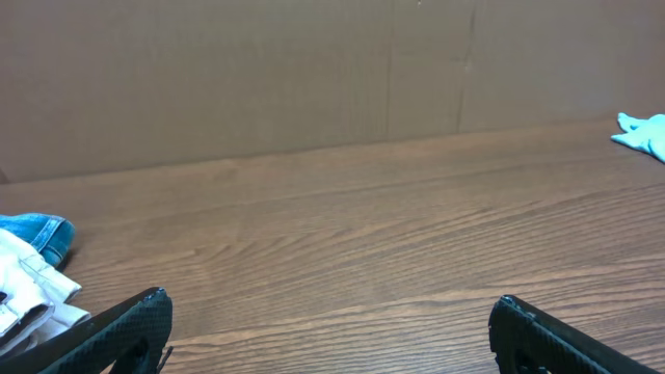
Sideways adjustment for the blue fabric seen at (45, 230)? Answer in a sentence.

Taken left-right from the claw, the blue fabric seen at (45, 230) is located 11.9 in left.

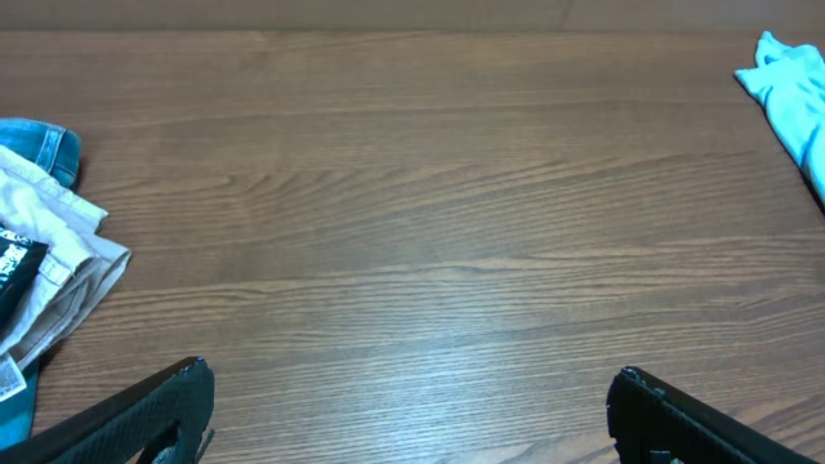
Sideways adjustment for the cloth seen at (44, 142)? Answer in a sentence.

Taken left-right from the claw, the cloth seen at (44, 142) is located 12.9 in left.

